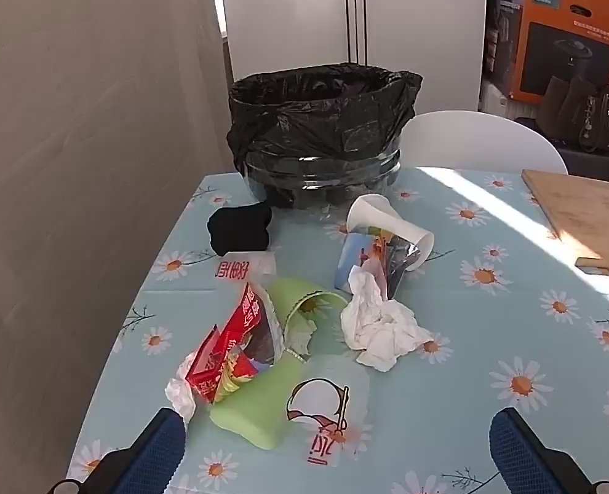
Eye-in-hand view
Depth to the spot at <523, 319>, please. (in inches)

14.5 in

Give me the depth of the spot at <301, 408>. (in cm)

25.6 cm

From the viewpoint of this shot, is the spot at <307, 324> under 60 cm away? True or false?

True

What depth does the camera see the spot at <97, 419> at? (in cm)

32.7 cm

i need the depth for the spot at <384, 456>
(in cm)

27.7 cm

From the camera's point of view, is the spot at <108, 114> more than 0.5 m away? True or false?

True

